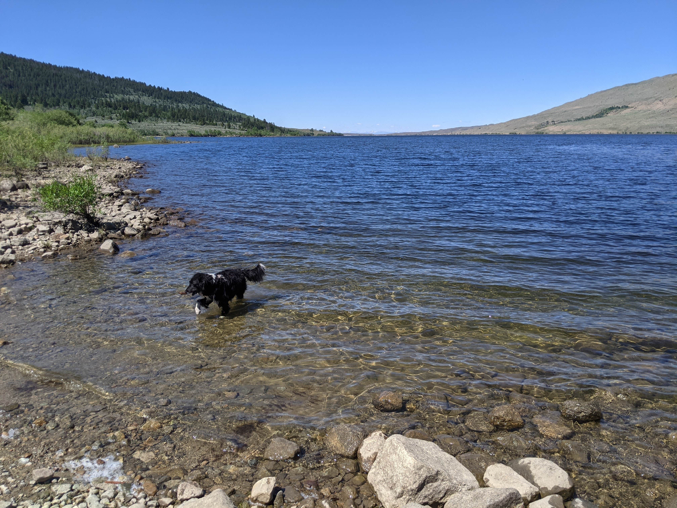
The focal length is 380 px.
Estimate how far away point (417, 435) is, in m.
4.859
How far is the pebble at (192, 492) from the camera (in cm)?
374.8
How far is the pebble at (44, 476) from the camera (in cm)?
385.5
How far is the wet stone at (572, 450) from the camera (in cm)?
461.3
